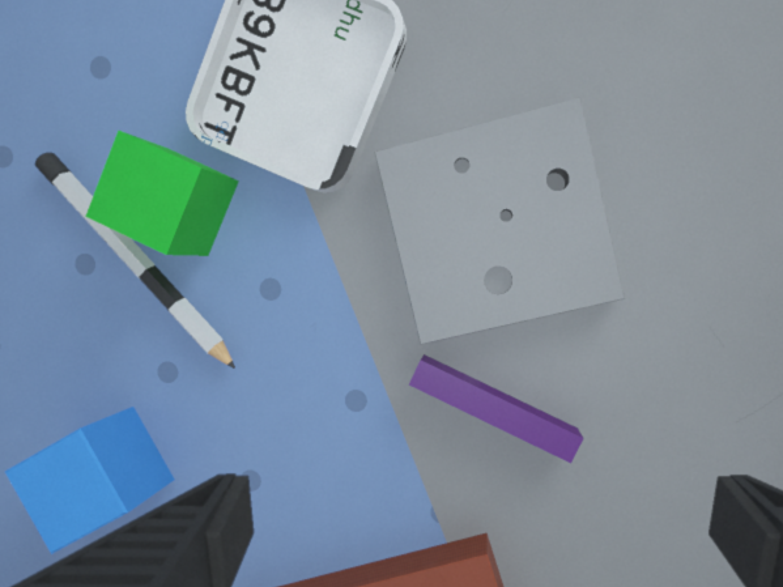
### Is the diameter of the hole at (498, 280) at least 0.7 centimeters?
Yes.

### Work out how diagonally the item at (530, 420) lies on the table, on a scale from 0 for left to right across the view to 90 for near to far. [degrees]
25 degrees.

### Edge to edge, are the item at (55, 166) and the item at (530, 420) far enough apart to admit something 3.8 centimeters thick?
Yes.

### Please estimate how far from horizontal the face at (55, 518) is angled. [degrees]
0 degrees.

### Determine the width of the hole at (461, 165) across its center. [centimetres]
0.6 centimeters.

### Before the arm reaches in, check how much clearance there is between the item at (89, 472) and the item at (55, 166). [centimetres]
4.1 centimeters.

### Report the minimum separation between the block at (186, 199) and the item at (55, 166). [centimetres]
0.5 centimeters.

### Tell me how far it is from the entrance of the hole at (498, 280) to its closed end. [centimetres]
0.4 centimeters.

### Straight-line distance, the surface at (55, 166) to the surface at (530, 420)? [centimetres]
21.1 centimeters.

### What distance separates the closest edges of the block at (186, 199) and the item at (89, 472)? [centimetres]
7.1 centimeters.

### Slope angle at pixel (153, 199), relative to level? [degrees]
0 degrees.

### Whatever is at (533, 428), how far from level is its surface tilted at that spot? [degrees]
0 degrees.

